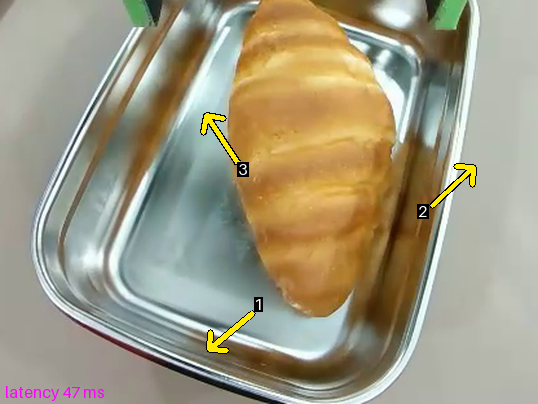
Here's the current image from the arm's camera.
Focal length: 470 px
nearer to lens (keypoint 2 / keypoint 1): Keypoint 1
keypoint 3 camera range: 21.1 cm
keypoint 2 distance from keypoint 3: 12.9 cm
